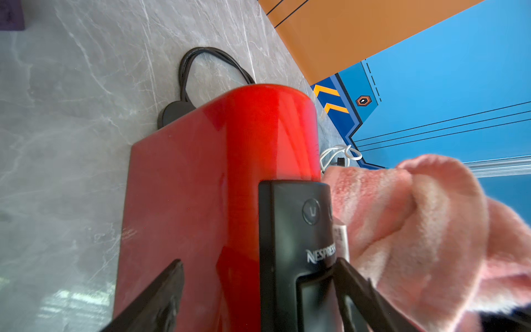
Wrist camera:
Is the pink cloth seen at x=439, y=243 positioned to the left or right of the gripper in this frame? Right.
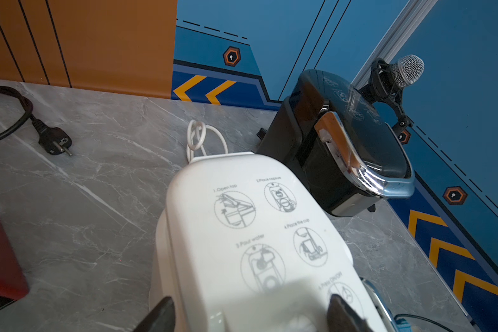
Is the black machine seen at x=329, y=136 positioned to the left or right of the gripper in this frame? Right.
